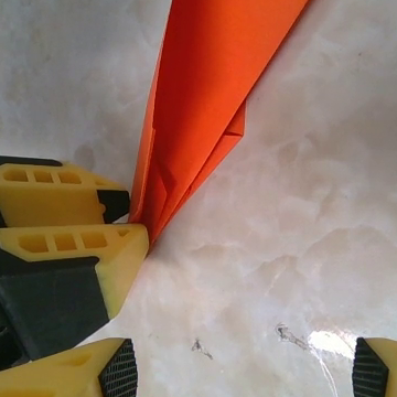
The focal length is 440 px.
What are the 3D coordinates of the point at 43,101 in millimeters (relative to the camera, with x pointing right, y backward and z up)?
(-101, -294, 63)

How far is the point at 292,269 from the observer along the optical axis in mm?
155

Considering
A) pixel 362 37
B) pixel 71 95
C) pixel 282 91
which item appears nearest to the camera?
pixel 362 37

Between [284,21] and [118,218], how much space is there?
12.9 cm

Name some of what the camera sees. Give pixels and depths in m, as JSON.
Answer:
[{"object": "paper plane", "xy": [220, 47], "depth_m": 0.162}]

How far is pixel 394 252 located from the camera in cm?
12.5

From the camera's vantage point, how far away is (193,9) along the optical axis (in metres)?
0.165

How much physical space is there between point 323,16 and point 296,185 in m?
0.056

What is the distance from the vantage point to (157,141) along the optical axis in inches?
7.08

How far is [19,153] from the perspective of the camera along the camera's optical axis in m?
0.334

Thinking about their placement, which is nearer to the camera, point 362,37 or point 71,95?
point 362,37

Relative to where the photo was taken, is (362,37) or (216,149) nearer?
(362,37)

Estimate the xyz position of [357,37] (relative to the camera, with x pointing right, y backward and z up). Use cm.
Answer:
(4.8, -12.7, 4.9)

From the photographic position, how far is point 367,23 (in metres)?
0.124

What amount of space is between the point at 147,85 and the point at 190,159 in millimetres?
50

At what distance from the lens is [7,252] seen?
16.3cm

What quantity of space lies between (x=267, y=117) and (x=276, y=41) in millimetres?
26

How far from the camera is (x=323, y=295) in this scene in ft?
0.481
